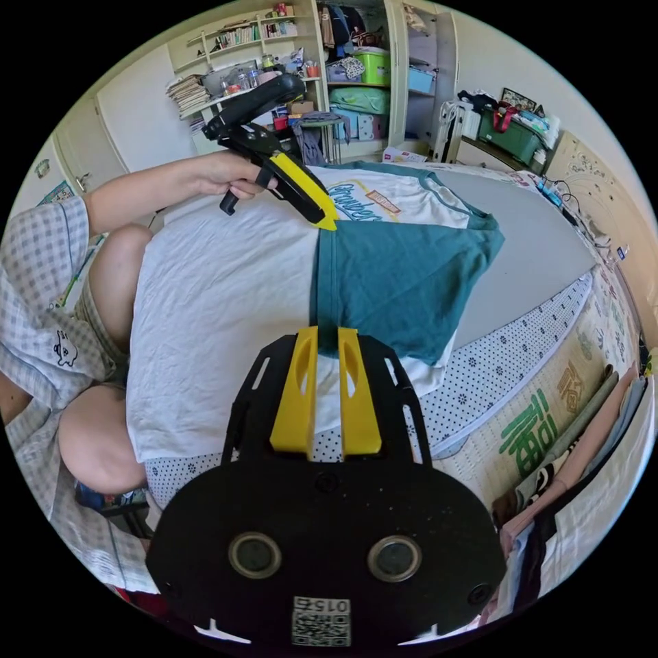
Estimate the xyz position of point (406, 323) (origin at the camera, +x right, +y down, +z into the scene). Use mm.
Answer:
(99, -15, 244)

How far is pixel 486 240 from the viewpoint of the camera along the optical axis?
0.30 metres

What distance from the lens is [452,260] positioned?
0.29 m

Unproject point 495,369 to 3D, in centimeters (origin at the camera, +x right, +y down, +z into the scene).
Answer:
(24.0, 5.1, 21.9)

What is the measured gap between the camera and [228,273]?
0.29m

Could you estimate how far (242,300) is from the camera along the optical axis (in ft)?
0.89

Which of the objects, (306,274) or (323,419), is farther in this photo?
(306,274)

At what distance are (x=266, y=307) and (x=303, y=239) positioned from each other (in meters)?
0.14

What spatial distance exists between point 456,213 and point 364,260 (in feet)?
1.00

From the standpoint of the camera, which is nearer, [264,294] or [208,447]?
[208,447]

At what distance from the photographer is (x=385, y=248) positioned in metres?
0.30

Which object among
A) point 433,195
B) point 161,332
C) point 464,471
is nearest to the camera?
point 464,471

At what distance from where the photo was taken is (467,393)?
0.690 feet

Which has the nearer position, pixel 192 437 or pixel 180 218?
pixel 192 437

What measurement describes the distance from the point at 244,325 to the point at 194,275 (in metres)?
0.17

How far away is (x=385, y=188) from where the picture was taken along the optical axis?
1.303 feet

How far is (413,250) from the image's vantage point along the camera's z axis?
29.8 cm

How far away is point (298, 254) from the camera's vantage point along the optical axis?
0.30 meters

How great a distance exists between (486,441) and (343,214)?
456 mm

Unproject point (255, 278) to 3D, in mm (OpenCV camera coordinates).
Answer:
(-121, -88, 285)

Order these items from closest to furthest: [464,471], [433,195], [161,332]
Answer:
[464,471] → [161,332] → [433,195]

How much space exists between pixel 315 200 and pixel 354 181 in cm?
26.2

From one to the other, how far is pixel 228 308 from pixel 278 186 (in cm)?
19.7
